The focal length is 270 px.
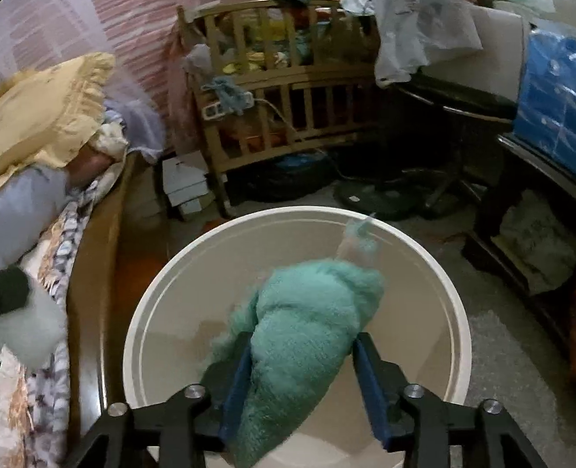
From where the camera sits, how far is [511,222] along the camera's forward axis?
0.586 meters

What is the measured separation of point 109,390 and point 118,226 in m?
0.255

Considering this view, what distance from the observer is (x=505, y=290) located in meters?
0.638

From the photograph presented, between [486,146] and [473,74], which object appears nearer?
[473,74]

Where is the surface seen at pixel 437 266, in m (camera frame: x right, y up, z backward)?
(0.123, -0.024, -0.198)

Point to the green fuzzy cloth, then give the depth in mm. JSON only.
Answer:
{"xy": [301, 338], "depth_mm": 93}

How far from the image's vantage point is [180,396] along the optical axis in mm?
65

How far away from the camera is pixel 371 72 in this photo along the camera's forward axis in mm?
927

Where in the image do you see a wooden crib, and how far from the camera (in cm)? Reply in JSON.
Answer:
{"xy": [279, 93], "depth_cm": 88.8}

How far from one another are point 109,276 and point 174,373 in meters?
0.140

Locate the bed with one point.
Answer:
(12,399)

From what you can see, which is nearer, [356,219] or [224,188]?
[356,219]

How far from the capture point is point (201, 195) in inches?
41.99

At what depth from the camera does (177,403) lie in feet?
0.204

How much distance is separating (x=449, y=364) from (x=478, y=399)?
20.56 inches

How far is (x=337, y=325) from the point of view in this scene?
3.80 inches

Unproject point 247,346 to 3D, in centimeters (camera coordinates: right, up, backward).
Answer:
(-1.6, -4.3, -9.6)

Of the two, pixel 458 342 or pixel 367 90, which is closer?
pixel 458 342

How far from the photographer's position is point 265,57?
2.585ft

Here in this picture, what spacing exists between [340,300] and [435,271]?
13.6cm
